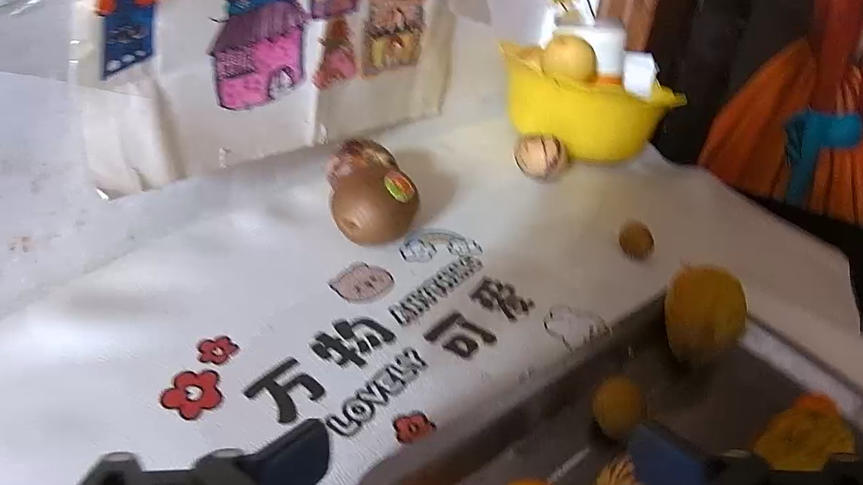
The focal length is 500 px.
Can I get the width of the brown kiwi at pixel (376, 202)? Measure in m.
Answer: 0.057
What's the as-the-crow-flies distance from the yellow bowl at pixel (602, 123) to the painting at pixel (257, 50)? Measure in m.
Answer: 0.339
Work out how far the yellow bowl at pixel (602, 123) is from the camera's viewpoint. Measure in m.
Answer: 0.481
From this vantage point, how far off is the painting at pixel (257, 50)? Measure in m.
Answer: 0.287
